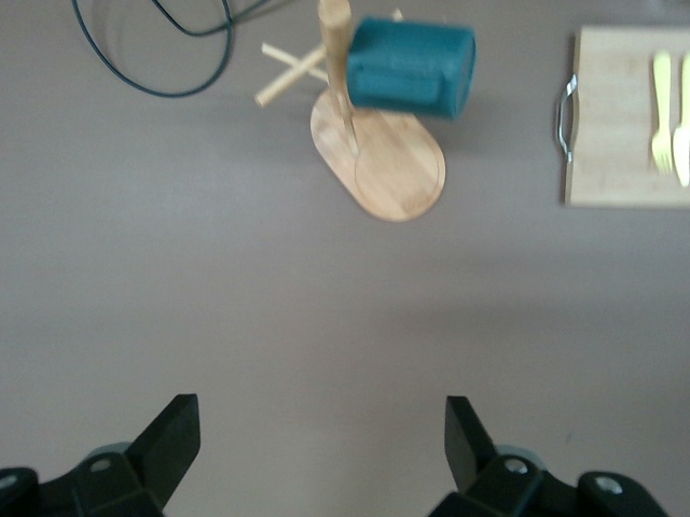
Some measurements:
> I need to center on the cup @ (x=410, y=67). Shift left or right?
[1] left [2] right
2
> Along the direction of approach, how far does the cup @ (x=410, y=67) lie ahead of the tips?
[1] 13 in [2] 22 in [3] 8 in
3
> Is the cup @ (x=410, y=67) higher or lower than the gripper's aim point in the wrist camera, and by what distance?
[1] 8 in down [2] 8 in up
2
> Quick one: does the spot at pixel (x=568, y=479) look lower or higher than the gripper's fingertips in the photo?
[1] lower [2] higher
1
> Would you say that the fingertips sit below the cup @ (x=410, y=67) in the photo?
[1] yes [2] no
1
